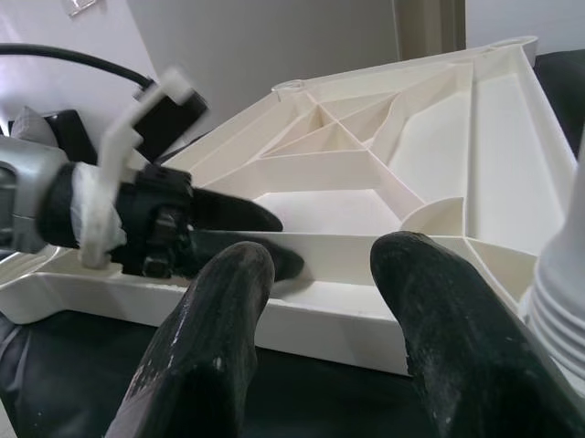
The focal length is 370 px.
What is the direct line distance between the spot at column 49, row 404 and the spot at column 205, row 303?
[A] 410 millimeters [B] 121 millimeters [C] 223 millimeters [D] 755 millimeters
C
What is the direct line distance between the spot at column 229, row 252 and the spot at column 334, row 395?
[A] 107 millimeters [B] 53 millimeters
A
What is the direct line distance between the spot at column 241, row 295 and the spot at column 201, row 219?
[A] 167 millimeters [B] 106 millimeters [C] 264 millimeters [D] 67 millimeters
A
